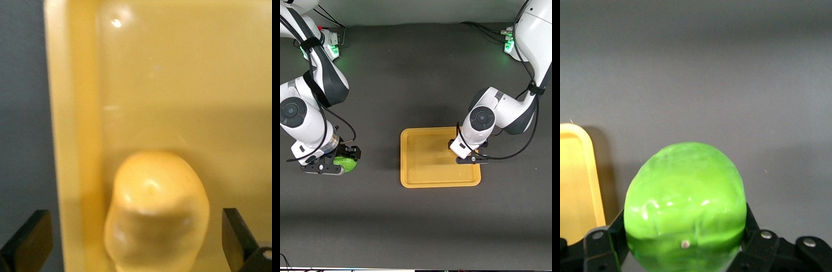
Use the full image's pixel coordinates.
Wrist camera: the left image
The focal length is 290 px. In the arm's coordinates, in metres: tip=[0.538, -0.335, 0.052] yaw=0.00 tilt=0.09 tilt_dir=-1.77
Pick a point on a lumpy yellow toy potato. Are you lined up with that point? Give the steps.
Lumpy yellow toy potato: at (155, 218)
Where the gripper would land: (140, 210)
Error right in the image ≈ 0.009 m
Error up in the image ≈ -0.005 m
Image right, in the arm's axes = (cos(yaw), sin(yaw)) = (cos(0.00), sin(0.00)) = (1.000, 0.000)
Image up, in the arm's axes = (-sin(yaw), cos(yaw)) = (0.000, 1.000)
Move = error right · image right + error up · image up = 0.009 · (1.000, 0.000) + (-0.005) · (0.000, 1.000) = (0.009, -0.005) m
Goal = tip + move = (0.538, -0.335) + (0.009, -0.005) = (0.547, -0.340) m
Length of the move = √(0.009² + (-0.005)²) = 0.010 m
Lined up (within 0.02 m)? 0.010 < 0.02, so yes
